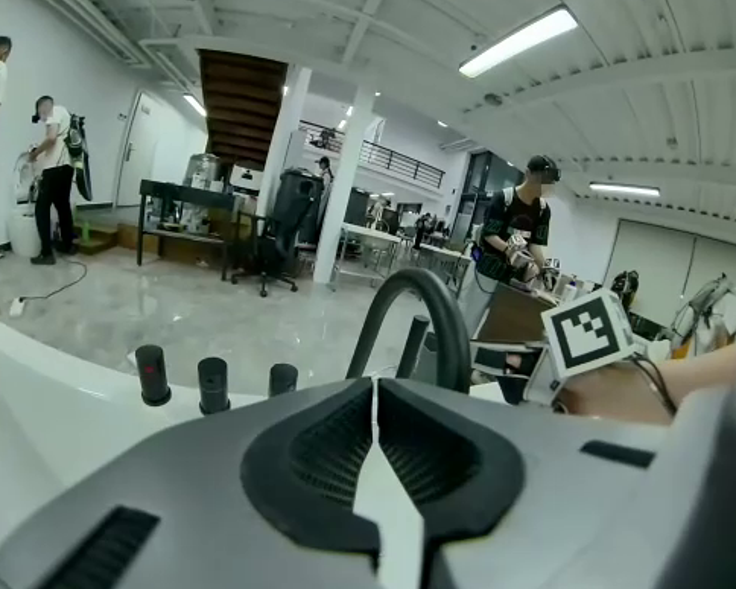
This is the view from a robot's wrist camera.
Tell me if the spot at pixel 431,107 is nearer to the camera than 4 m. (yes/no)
Yes.

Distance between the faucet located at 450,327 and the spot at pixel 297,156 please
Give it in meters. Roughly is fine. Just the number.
4.6

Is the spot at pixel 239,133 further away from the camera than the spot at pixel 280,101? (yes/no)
Yes.

